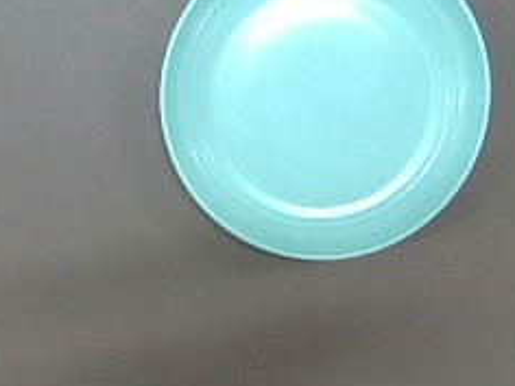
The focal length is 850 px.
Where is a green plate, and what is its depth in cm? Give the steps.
Pixel: (324, 94)
Endpoints: (160, 94), (489, 94)
Apparent size = 489 - 160 = 329 px
True size ~ 19.7 cm
Distance from the camera = focal length * true size / apparent size = 850 * 19.7 / 329 = 50.9 cm
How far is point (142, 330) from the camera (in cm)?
55.6
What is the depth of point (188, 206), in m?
0.541
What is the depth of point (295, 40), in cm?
51.9
